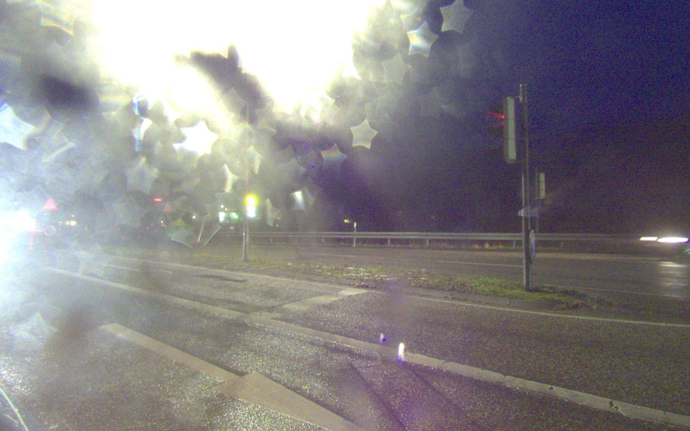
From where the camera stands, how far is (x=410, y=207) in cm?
2646

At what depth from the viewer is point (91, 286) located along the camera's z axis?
8669 mm

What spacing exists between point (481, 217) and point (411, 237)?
6.01m

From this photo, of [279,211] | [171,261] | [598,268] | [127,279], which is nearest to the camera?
[127,279]

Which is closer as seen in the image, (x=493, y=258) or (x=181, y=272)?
(x=181, y=272)

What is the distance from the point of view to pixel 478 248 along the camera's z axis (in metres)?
19.3

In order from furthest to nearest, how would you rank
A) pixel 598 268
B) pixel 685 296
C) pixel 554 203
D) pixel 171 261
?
pixel 554 203
pixel 171 261
pixel 598 268
pixel 685 296

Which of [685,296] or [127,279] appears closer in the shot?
[685,296]

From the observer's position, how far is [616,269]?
1048 centimetres

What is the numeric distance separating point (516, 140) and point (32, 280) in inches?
448

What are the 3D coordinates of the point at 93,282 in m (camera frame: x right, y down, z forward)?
(-5.91, 1.54, 9.12)

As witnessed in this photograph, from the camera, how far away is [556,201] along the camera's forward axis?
24.3 metres

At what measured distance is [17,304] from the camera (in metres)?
6.76

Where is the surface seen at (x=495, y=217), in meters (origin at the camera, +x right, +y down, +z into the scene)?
(8.90, 0.09, 23.92)

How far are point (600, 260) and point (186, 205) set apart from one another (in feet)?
94.6

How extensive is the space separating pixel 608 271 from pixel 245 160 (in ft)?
33.8

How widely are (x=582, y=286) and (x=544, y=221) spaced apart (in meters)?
17.2

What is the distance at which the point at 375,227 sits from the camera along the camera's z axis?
83.4ft

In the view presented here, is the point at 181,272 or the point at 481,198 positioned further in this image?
the point at 481,198

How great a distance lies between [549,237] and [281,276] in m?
13.9

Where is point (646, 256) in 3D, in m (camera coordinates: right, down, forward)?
(10.41, 1.39, 14.22)

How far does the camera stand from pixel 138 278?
9.84 meters

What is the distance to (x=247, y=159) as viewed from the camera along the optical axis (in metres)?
12.3
